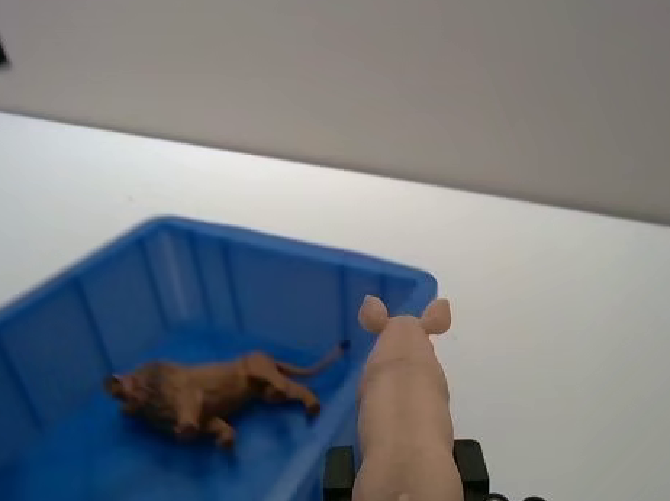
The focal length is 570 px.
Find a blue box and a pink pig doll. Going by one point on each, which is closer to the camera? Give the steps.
Blue box: at (273, 243), depth ≈ 30.8 cm
Pink pig doll: at (405, 435), depth ≈ 15.8 cm
Comparison: 15.8 < 30.8
Closer: pink pig doll
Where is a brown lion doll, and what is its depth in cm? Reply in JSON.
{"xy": [209, 388], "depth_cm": 28.8}
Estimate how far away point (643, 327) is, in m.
0.377
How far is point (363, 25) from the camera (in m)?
0.492
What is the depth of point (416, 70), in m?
0.497
